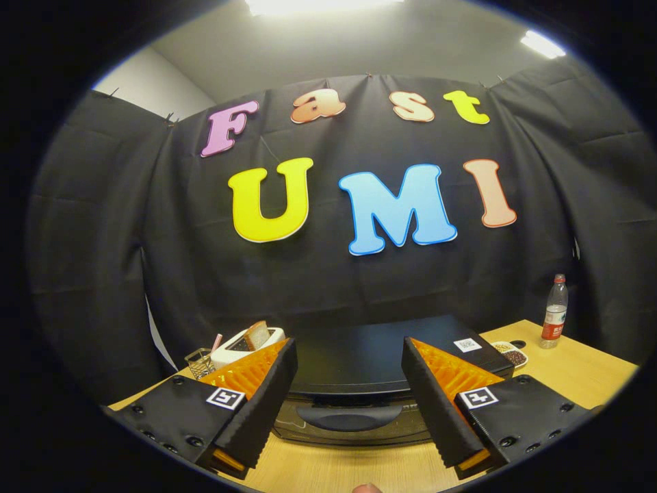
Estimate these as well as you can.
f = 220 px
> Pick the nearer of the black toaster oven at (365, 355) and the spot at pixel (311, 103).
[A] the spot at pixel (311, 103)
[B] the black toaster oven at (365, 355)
[B]
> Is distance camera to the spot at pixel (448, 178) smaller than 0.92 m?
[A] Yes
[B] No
[A]
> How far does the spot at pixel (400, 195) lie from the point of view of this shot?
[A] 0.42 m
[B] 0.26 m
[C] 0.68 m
[C]
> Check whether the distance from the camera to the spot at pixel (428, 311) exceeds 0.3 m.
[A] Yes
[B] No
[A]
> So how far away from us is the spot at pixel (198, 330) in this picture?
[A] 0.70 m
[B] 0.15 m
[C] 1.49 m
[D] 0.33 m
[A]
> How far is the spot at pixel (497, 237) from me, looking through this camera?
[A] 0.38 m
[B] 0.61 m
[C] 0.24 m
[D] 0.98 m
[B]
